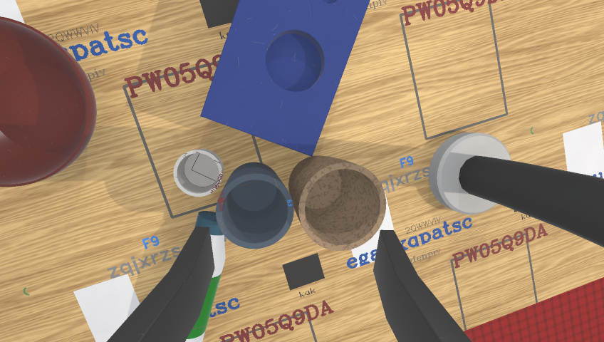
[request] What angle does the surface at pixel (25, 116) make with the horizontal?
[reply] 0°
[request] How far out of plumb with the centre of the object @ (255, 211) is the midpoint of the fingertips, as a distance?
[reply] 2.0 cm
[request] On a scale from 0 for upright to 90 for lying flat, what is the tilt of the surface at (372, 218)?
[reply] 0°
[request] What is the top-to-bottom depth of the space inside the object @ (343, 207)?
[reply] 9.6 cm
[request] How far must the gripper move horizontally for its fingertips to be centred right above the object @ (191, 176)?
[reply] 6.4 cm
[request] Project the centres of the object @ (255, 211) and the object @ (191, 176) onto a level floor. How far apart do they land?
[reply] 5.4 cm
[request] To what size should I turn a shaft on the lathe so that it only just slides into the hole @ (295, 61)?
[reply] 4.8 cm
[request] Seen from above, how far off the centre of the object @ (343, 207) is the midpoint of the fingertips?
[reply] 5.3 cm
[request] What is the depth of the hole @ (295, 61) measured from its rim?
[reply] 1.2 cm
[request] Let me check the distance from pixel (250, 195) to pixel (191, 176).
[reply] 6.1 cm
